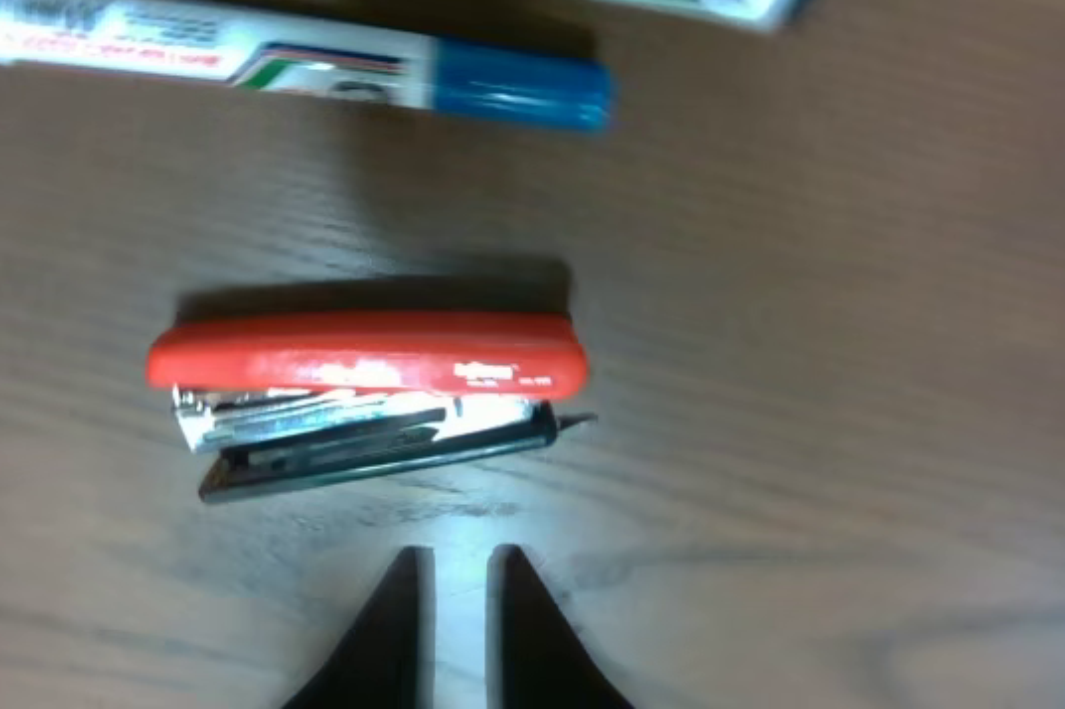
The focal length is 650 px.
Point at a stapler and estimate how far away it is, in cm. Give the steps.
Location: (328, 398)
Opposite edges: (178, 417), (584, 351)
Size in the image = √((584 - 178)² + (417 - 351)²) = 411 px
Physical size ≈ 10.3 cm
Distance from the camera = focal length · physical size / size in the image = 650 · 10.3 / 411 = 16.3 cm
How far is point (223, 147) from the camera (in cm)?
15.2
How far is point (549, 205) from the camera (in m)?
0.16
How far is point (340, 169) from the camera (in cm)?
15.5
